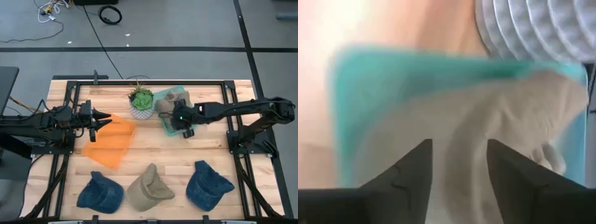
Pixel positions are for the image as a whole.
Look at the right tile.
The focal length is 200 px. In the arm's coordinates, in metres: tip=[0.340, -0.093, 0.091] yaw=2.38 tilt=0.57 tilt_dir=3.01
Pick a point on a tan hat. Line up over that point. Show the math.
Tan hat: pixel (519, 112)
Going straight down, the gripper lands at: (428, 135)
Offset right in the picture ≈ 0.061 m
Offset up in the picture ≈ 0.018 m
Picture right, in the arm's axes = (cos(yaw), sin(yaw)) = (cos(2.38), sin(2.38)) = (-0.724, 0.690)
Picture up, in the arm's axes = (-sin(yaw), cos(yaw)) = (-0.690, -0.724)
Move = offset right × picture right + offset up × picture up = 0.061 × (-0.724, 0.690) + 0.018 × (-0.690, -0.724) = (-0.057, 0.029) m
New position = tip + move = (0.340, -0.093) + (-0.057, 0.029) = (0.283, -0.064) m
Distance to move = √((-0.057)² + 0.029²) = 0.064 m
Lined up before the move (within 0.02 m)? 0.064 ≥ 0.02, so no
